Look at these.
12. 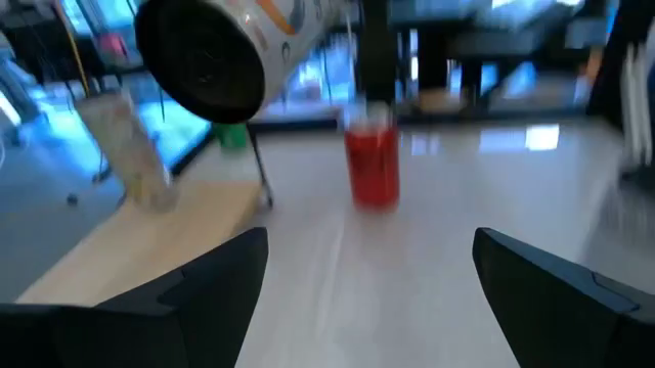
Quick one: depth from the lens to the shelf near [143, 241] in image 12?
Maybe 386 mm.
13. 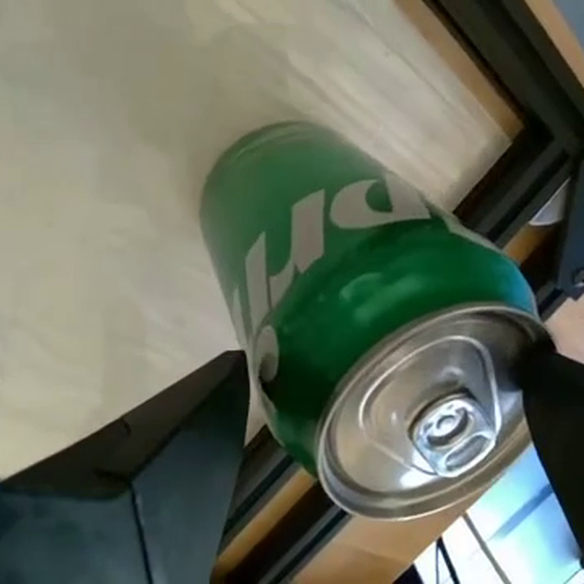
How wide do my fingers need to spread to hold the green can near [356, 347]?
56 mm wide.
